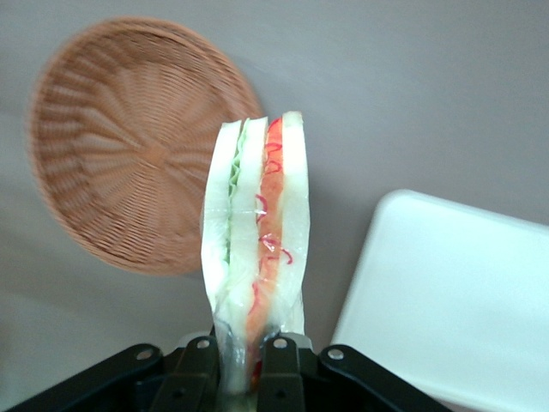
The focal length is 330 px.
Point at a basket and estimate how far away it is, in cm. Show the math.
Position in the image: (121, 146)
Endpoints: (87, 249), (180, 25)
Apparent size = √((180 − 87)² + (249 − 25)²) = 243 px
True size ≈ 28.7 cm
Depth = focal length × true size / apparent size = 330 × 28.7 / 243 = 39.0 cm
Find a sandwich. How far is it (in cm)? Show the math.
Position in the image: (256, 233)
Endpoints: (202, 253), (307, 253)
Apparent size = 307 − 202 = 105 px
True size ≈ 4.8 cm
Depth = focal length × true size / apparent size = 330 × 4.8 / 105 = 15.1 cm
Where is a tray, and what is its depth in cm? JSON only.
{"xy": [455, 300], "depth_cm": 43.5}
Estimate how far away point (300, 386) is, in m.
0.089
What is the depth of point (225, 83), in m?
0.360
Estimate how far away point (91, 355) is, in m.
0.523
